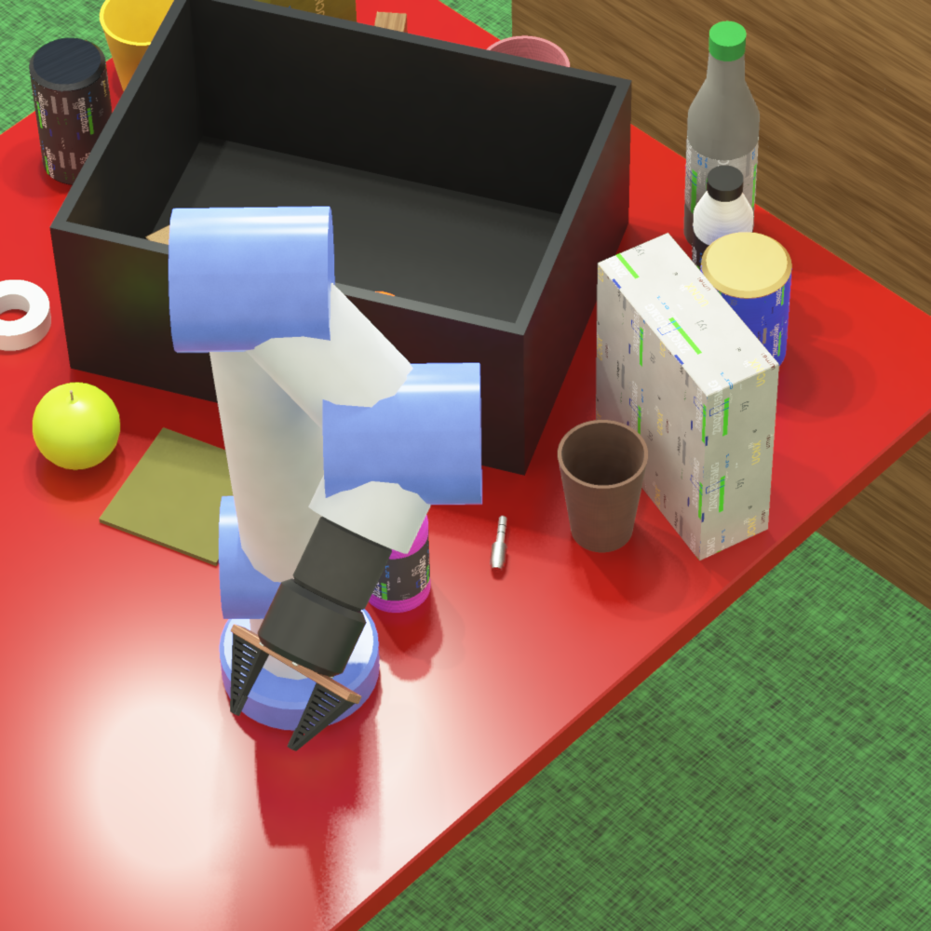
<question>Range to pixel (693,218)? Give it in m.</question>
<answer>3.21</answer>
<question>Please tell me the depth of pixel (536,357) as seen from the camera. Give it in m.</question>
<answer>3.01</answer>
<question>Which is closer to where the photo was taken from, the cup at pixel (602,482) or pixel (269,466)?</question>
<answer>pixel (269,466)</answer>
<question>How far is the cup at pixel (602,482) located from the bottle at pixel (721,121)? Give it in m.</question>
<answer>0.33</answer>
